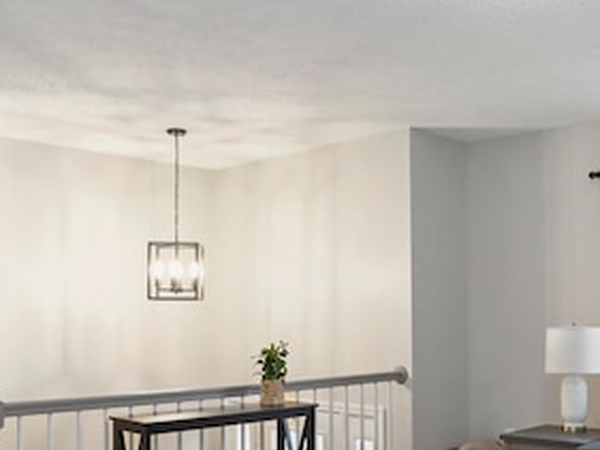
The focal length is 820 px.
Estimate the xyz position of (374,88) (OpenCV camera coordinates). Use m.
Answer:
(0.40, -0.69, 4.34)

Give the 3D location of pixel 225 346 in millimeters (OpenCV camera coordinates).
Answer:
(-580, 974, 6564)

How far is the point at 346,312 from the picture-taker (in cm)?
550

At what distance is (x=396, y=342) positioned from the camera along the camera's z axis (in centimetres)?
514

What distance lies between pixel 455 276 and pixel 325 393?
1180mm

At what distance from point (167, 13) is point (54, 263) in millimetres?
2998

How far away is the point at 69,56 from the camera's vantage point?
13.0ft

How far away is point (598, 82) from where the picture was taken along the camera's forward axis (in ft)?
13.6

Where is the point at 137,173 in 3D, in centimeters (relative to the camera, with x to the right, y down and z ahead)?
(-118, -36, 643)

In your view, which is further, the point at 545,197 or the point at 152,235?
the point at 152,235

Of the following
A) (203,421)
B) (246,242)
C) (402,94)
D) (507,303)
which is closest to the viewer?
(203,421)

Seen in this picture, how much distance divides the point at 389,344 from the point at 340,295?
556mm

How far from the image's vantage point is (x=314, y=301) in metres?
5.77

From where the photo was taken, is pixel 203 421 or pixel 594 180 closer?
pixel 203 421

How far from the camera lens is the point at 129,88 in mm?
4471

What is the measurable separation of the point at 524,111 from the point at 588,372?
1.55m

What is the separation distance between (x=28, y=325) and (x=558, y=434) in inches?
141

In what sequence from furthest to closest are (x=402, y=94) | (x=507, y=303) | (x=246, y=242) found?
(x=246, y=242) > (x=507, y=303) > (x=402, y=94)

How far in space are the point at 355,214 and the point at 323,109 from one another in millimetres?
952

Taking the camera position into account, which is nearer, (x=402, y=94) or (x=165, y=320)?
(x=402, y=94)

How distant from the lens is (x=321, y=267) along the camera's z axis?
5729mm

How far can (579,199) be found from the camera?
195 inches

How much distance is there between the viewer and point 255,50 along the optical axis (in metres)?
3.79
